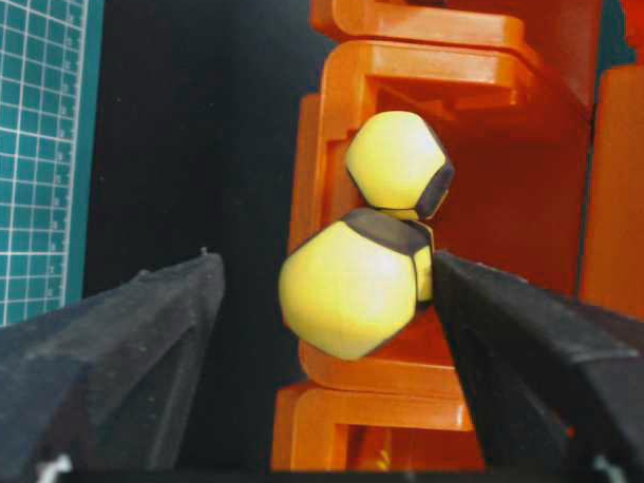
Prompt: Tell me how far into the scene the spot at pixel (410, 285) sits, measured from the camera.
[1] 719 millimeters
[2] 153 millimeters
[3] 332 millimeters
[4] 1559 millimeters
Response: 2

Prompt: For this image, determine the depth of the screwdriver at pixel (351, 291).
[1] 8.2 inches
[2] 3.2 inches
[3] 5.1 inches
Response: 3

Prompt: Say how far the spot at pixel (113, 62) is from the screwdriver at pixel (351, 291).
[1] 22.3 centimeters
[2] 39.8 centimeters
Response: 1

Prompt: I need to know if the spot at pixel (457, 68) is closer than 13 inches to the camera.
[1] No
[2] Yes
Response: 2

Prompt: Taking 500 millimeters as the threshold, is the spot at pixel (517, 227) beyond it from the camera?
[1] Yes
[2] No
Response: 2

